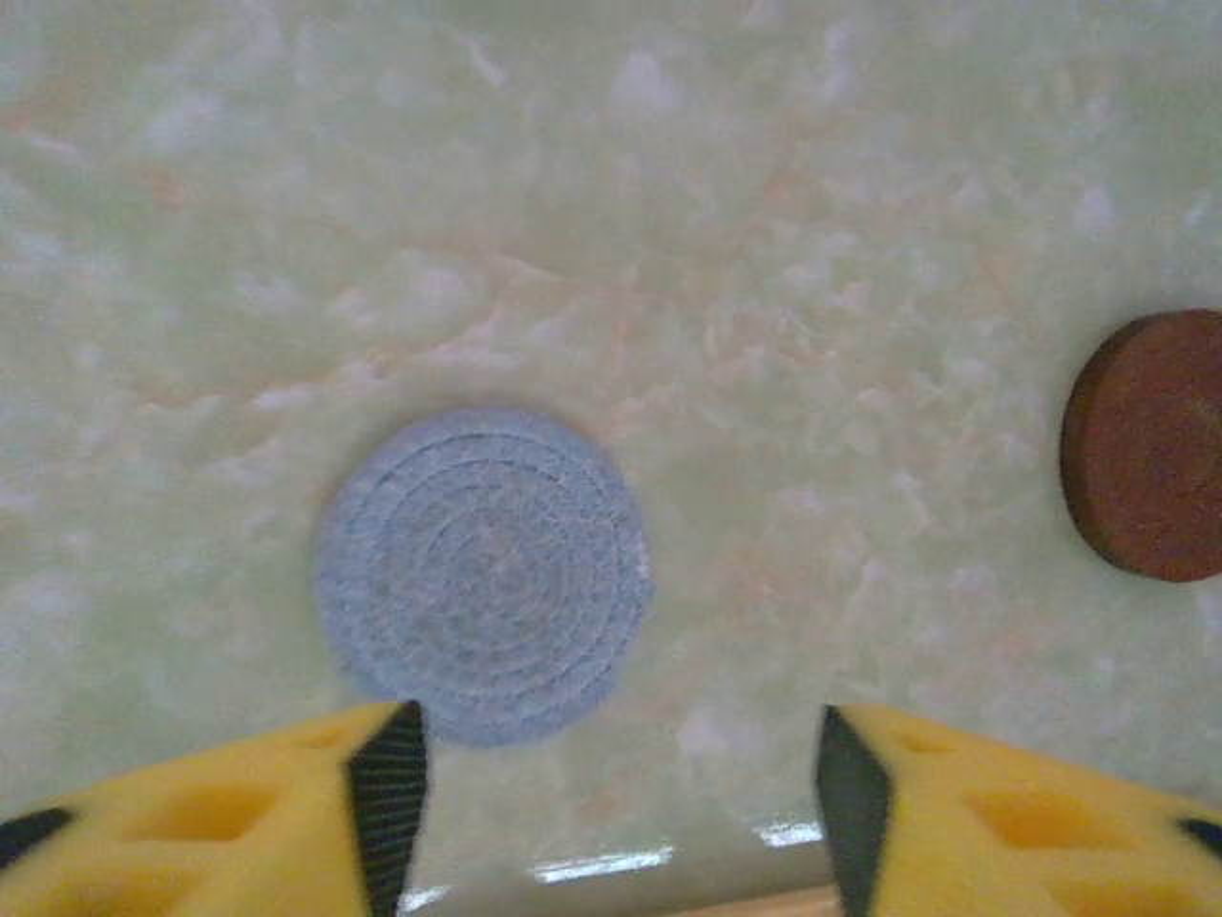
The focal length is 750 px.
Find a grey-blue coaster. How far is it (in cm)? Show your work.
Location: (485, 587)
Opposite edges: (346, 484), (620, 656)
Span in the image = sqrt((620 - 346)^2 + (656 - 484)^2) = 324 px
True span: about 10.4 cm
Distance from the camera = focal length * true span / span in the image = 750 * 10.4 / 324 = 24.1 cm
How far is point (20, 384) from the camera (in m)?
0.204
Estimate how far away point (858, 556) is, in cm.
27.3
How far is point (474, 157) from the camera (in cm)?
23.0
